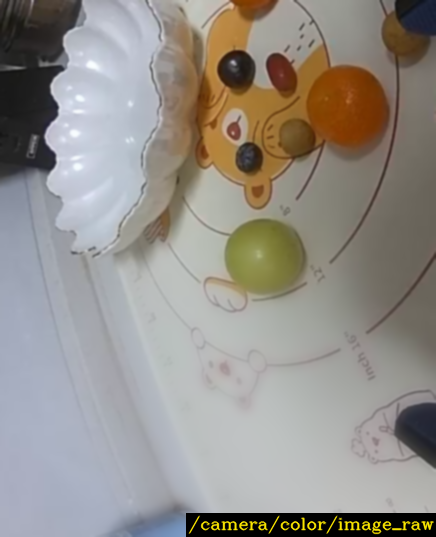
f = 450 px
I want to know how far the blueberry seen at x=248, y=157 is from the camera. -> 307 millimeters
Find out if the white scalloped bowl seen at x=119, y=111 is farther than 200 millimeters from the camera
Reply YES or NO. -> YES
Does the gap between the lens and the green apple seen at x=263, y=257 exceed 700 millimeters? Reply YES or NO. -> NO
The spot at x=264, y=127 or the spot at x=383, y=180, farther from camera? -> the spot at x=264, y=127
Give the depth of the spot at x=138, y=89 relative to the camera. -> 448 millimeters
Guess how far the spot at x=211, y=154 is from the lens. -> 362 millimeters
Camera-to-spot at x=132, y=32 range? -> 435 millimeters
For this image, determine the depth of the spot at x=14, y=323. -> 528 millimeters
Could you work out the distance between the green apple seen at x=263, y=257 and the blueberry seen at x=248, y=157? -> 82 millimeters
